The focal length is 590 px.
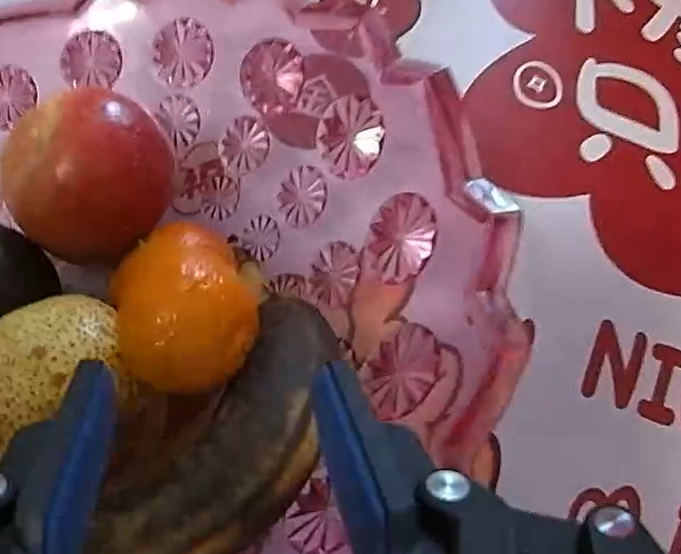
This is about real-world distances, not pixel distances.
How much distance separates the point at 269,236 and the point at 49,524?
0.162 metres

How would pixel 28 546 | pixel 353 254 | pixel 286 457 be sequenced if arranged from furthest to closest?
pixel 353 254 > pixel 286 457 > pixel 28 546

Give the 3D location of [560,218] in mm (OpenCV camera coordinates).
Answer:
(94, -22, 233)

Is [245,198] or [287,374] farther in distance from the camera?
[245,198]

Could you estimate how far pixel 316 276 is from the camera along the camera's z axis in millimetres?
206

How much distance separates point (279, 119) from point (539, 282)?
0.396ft

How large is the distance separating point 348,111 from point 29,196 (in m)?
0.118

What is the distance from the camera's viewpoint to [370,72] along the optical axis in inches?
7.45

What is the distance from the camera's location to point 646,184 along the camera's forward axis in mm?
238

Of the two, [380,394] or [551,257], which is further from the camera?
[551,257]

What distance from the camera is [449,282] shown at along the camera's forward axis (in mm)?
163

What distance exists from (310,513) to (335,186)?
111 mm

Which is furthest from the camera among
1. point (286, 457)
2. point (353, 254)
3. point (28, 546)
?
point (353, 254)

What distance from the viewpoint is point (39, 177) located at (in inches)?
7.10

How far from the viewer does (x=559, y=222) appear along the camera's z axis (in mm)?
233

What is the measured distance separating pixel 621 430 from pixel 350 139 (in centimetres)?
14.8

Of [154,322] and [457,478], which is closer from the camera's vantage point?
[457,478]

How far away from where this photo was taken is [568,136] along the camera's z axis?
9.82 inches

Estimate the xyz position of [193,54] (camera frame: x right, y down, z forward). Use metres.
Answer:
(-0.059, -0.092, 0.222)

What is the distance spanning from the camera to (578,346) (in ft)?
0.693

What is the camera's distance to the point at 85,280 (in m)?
0.205

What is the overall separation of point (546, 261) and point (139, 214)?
158mm

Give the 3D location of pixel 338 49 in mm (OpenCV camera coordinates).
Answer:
(1, -80, 196)
